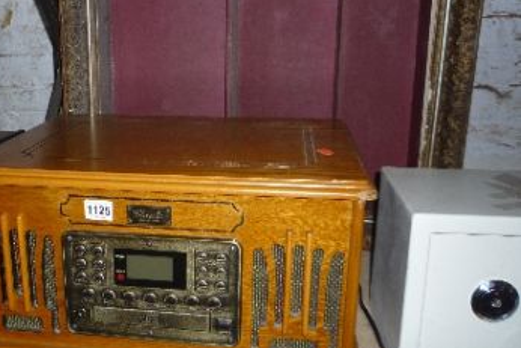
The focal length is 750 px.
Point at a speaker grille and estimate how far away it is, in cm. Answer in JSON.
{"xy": [18, 277], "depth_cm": 90.1}
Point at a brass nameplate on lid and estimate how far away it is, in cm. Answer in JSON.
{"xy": [149, 216], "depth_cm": 83.8}
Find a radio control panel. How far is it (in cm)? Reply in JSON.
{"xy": [152, 286], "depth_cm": 86.2}
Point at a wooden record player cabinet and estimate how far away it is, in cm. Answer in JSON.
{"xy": [201, 204], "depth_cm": 82.7}
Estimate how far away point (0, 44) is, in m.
1.318
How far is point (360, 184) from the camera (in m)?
0.787
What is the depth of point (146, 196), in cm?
83.5
